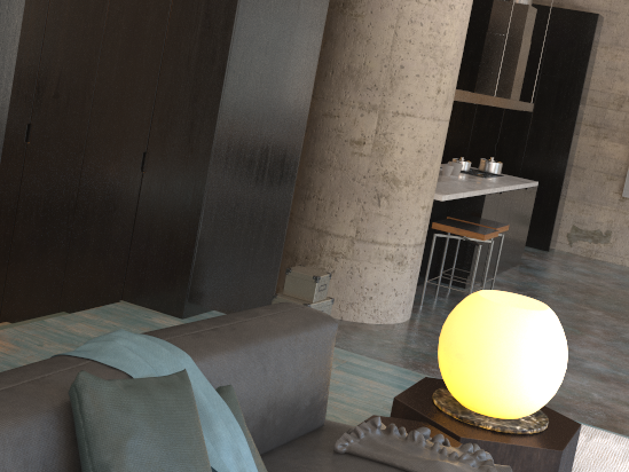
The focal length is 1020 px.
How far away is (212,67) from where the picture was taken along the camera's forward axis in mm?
4861

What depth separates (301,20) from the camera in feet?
17.8

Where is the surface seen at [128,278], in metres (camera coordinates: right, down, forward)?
(-0.93, 0.21, 5.15)

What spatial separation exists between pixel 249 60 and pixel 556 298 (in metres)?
5.64

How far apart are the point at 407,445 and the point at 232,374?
64cm

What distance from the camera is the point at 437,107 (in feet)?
24.1

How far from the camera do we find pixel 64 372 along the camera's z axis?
1.98 metres

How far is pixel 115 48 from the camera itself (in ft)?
16.7

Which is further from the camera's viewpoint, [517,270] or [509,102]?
[517,270]

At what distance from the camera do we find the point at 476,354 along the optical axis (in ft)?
11.4

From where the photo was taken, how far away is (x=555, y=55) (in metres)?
12.5

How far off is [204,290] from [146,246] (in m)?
0.37

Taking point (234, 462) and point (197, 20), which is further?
point (197, 20)

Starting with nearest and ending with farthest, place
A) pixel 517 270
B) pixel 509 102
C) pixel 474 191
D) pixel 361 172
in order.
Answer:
pixel 361 172 → pixel 474 191 → pixel 509 102 → pixel 517 270

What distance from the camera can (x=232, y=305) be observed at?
18.0 ft

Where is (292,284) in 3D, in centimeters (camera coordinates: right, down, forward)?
(-11, 25, 524)

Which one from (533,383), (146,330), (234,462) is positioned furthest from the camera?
(146,330)

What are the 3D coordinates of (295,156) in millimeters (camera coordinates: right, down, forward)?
(-109, -451, 5739)

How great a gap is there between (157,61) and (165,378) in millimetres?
3221

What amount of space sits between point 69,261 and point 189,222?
2.47ft

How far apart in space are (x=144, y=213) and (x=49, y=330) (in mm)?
843

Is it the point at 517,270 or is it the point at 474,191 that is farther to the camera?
the point at 517,270

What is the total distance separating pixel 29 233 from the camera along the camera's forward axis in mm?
5400
